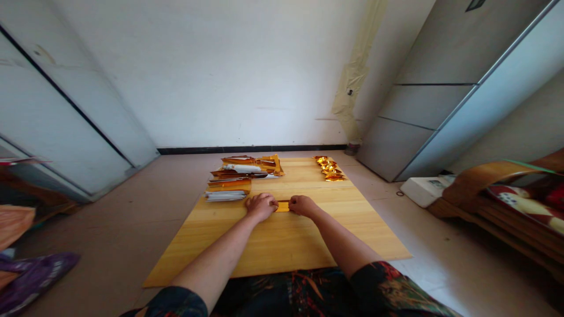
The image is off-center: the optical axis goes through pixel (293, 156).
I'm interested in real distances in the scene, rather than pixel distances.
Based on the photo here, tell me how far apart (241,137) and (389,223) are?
1721mm

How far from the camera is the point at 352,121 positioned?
1.777m

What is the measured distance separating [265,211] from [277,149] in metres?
1.592

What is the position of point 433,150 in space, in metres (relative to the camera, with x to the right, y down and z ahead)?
(1.170, -0.070, 1.157)

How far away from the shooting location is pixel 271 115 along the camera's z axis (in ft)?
5.247

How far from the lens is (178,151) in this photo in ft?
5.692

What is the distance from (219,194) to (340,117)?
1.711m

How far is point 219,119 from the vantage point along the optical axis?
149.9 centimetres

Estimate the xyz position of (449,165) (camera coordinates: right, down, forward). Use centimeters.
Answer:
(165.7, 12.8, 146.9)

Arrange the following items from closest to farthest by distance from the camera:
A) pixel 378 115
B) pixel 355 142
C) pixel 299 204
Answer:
pixel 299 204 → pixel 378 115 → pixel 355 142

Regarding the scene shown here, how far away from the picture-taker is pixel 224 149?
169.6 cm

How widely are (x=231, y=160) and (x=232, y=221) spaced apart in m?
0.354

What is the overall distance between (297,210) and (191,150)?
184.1 cm

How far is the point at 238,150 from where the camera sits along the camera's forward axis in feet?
5.861

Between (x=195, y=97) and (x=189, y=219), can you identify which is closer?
(x=189, y=219)

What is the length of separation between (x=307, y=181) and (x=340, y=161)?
126.9 cm

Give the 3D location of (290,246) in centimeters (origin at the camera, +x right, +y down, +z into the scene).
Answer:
(-0.5, 30.2, 35.2)

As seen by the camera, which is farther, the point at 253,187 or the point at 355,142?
the point at 355,142

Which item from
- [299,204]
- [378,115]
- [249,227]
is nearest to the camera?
[249,227]

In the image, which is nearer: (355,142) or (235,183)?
(235,183)

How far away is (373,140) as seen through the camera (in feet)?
5.265

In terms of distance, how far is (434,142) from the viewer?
1090 millimetres

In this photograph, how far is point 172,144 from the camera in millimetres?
1570
